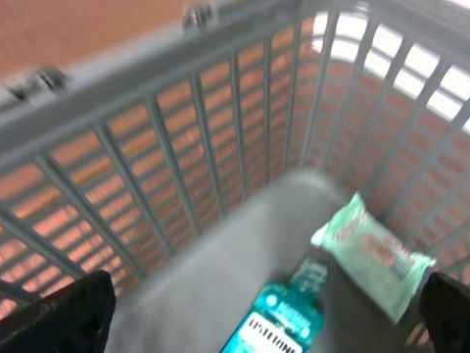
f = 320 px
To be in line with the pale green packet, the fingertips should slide 13 cm to the right.
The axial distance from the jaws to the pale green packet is 19 cm.
